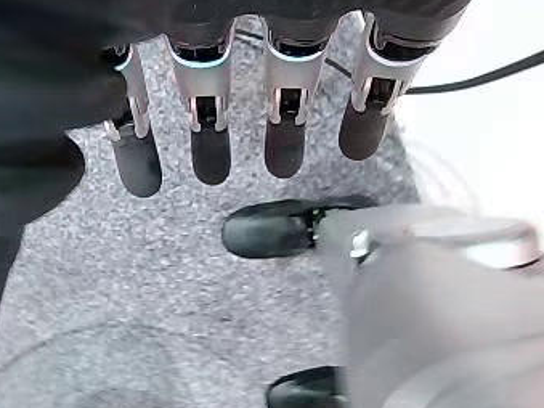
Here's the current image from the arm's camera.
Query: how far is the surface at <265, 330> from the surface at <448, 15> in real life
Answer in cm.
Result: 60.5 cm
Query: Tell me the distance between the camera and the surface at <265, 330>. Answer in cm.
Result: 66.7 cm
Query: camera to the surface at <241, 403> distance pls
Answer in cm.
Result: 67.1 cm
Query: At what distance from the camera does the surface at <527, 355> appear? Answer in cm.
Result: 14.9 cm
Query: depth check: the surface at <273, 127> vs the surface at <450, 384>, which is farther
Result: the surface at <273, 127>
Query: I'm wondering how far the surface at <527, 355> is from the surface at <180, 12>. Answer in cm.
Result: 13.5 cm
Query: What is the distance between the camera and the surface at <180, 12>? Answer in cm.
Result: 7.1 cm
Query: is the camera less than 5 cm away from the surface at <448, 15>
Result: nope
